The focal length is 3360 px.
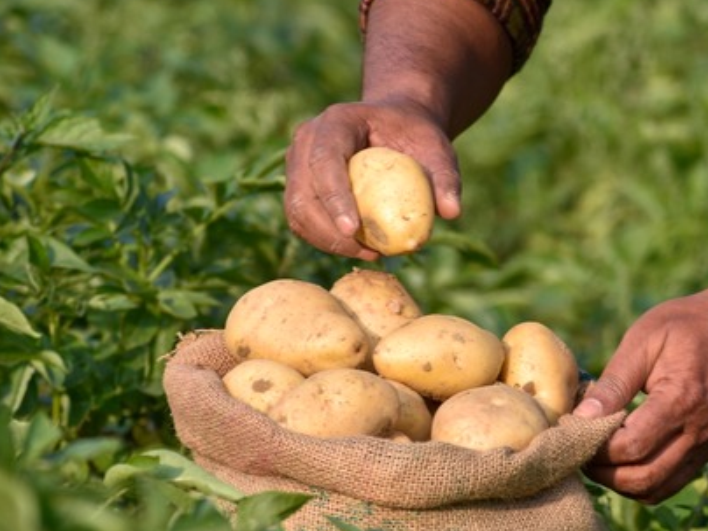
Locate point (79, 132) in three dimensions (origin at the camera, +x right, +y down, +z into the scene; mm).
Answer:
(-449, -218, 5512)

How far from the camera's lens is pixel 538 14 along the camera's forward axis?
5.80 m

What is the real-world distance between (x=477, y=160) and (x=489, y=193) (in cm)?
13

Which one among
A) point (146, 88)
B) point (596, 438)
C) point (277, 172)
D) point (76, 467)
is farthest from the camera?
point (146, 88)

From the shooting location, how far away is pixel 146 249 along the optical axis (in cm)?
569

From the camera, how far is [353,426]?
404 centimetres

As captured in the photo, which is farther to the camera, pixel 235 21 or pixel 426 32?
pixel 235 21

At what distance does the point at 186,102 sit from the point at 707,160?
1616 millimetres

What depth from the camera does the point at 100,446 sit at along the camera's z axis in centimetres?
291

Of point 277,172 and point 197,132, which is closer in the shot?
point 277,172

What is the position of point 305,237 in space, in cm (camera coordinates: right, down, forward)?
(-7, -4, 478)

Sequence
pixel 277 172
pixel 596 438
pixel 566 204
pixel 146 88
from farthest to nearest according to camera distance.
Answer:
pixel 566 204 → pixel 146 88 → pixel 277 172 → pixel 596 438

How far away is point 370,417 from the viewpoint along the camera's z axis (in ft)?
13.4

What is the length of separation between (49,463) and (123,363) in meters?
2.56

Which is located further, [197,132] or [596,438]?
[197,132]

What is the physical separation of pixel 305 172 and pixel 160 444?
1072 mm

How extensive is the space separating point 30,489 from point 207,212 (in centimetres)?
327

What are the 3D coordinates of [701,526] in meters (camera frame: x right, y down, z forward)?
(0.62, 0.47, 6.03)

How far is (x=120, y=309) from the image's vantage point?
5499 millimetres

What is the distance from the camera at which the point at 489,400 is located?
420cm

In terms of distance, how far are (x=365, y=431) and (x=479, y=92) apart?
158cm

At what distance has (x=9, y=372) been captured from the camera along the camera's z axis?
5.58 meters

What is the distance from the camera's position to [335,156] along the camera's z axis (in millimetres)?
4703
